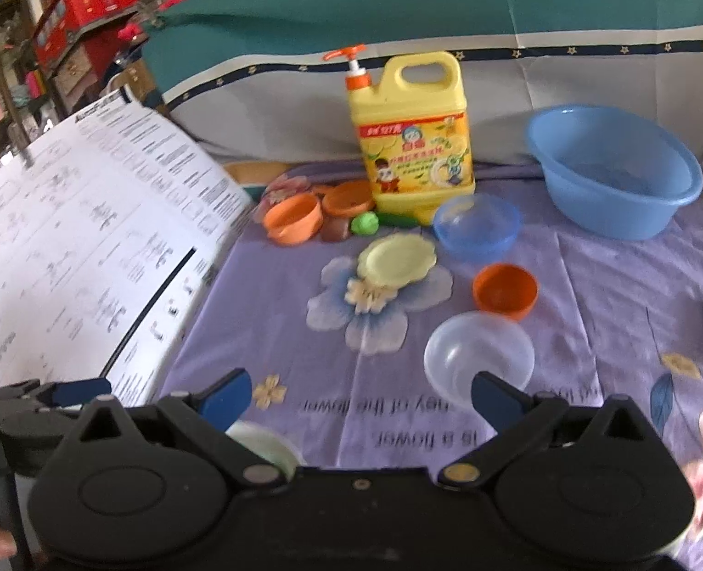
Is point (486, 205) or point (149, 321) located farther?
point (149, 321)

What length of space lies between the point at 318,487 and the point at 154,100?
2.823ft

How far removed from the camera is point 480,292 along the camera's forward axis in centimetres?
32.7

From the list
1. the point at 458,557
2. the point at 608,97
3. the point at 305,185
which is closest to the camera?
the point at 458,557

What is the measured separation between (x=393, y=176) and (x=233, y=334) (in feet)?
0.982

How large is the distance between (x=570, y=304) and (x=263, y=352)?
34.8 cm

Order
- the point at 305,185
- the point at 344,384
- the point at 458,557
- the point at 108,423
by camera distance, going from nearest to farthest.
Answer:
the point at 458,557 < the point at 108,423 < the point at 344,384 < the point at 305,185

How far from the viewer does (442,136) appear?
1.285 ft

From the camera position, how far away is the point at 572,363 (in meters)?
0.261

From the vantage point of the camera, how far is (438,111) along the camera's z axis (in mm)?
369

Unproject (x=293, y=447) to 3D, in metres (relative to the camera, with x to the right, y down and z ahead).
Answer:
(-0.054, 0.148, 0.284)

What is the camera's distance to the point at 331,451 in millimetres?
273

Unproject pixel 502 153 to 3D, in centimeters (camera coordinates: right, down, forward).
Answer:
(24.5, -21.8, 48.8)

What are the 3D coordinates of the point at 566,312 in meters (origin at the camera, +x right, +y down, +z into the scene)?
(0.223, 0.028, 0.301)

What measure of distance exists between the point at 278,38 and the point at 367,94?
11.27 inches

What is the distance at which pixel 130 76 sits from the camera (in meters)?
0.581

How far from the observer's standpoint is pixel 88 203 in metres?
0.443

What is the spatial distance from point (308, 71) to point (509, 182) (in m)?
0.396

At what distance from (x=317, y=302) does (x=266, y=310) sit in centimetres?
7.2

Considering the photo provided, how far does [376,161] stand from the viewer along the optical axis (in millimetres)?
442

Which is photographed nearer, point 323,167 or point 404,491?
point 404,491

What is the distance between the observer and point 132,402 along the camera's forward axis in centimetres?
37.7

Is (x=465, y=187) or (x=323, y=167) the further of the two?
(x=323, y=167)
